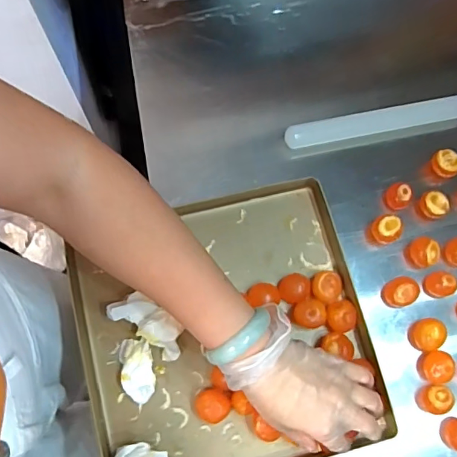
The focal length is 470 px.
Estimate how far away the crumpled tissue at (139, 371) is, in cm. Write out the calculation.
Endpoints: (130, 338), (141, 405)
Physical size: about 6.8 cm
Apparent size = sqrt((141 - 130)^2 + (405 - 338)^2) = 68 px
Depth = focal length * physical size / apparent size = 470 * 6.8 / 68 = 47.0 cm
